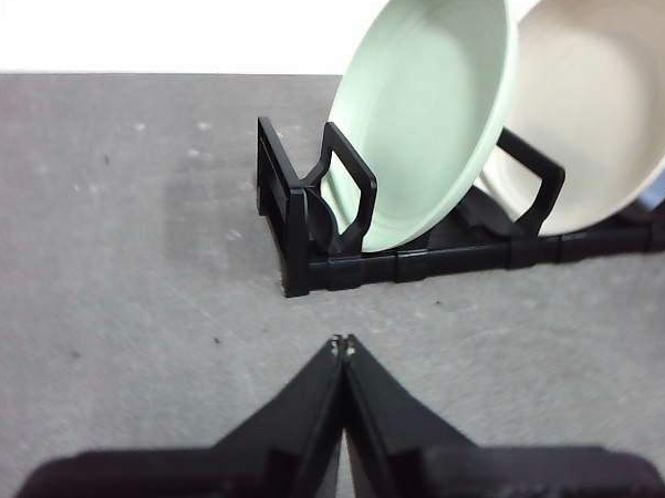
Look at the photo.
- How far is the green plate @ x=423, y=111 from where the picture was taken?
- about 35.3 cm
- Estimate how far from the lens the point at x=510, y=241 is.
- about 37.1 cm
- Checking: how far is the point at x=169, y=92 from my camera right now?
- about 63.3 cm
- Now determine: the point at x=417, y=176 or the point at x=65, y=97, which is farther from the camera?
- the point at x=65, y=97
